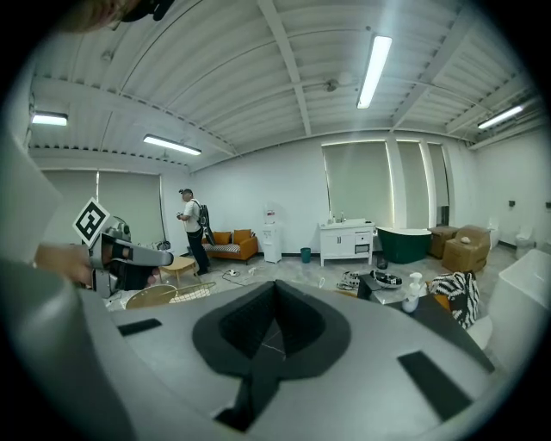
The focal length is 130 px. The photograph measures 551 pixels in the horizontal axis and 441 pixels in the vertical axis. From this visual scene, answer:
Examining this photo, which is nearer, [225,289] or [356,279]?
[356,279]

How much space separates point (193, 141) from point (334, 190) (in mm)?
3226

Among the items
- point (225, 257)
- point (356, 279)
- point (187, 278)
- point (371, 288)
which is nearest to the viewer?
point (371, 288)

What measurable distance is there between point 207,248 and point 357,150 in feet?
13.806

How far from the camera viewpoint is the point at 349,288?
1.521m

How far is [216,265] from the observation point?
8.967 feet

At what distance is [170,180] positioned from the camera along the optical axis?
3.054 metres

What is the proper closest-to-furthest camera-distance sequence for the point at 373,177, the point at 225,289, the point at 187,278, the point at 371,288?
the point at 371,288, the point at 225,289, the point at 187,278, the point at 373,177

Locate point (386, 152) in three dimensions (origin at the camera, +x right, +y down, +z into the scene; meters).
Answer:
(2.444, -1.472, 2.159)

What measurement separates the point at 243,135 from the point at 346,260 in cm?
337.4

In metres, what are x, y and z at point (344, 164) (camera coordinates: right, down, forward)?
(1.488, -1.153, 2.477)

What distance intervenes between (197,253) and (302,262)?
212.8 centimetres

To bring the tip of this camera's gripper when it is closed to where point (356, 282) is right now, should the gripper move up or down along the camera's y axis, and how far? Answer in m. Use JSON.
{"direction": "down", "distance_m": 0.821}

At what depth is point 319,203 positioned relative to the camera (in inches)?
105.12

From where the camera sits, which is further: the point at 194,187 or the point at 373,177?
the point at 194,187

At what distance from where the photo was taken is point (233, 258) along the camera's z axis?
2.834 meters

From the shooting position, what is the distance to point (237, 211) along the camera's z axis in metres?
3.273

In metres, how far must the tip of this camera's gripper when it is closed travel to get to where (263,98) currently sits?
2.272

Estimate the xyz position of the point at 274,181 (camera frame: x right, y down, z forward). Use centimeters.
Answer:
(-2.8, -85.7, 291.1)

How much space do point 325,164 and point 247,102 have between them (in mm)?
1931

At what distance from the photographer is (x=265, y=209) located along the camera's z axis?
9.064 ft

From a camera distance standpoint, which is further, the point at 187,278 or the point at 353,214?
the point at 353,214

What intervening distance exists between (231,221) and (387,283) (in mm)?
3465

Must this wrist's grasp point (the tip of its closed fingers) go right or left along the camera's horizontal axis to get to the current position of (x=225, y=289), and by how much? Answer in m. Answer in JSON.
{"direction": "left", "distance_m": 0.787}

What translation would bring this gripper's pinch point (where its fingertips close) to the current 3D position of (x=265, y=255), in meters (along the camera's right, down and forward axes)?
(-0.211, 0.762, 2.701)

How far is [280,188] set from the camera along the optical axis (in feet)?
9.468

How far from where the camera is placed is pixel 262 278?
211.5cm
